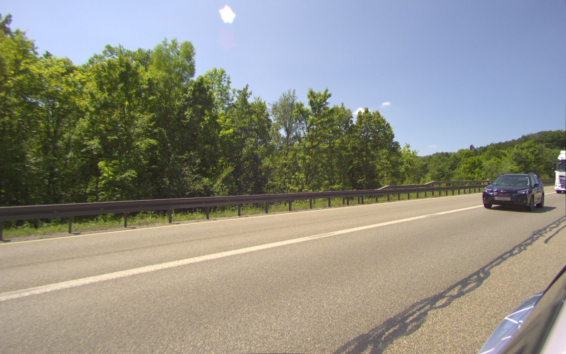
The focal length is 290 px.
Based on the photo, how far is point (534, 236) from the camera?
7.38 metres

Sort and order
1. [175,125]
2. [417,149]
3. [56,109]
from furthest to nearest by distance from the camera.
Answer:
[417,149] > [175,125] > [56,109]

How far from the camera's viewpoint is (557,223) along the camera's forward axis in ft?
30.8

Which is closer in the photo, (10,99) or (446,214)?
(446,214)

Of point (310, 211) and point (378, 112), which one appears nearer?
point (310, 211)

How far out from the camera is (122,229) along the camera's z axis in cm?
820

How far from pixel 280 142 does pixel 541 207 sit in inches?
763

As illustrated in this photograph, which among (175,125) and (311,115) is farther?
(311,115)

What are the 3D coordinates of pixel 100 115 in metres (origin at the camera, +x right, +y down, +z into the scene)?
(-8.60, -2.69, 14.05)

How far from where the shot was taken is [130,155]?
1356 cm

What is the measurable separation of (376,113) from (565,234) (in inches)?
946

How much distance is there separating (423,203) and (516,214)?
439 centimetres

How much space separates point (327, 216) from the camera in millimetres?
10724

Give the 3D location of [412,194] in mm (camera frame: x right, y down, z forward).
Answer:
(9851, 1506, 21670)

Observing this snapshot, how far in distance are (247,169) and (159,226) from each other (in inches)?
663

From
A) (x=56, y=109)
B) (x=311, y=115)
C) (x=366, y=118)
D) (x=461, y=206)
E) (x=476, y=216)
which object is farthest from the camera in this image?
(x=366, y=118)

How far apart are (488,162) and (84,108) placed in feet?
269

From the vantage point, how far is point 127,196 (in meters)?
16.2

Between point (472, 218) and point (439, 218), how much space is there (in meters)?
1.24

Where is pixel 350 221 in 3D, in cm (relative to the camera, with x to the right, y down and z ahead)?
(230, 150, 945)

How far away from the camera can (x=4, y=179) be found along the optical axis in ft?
43.6

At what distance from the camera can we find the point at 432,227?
847 cm

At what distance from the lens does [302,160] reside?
21938mm
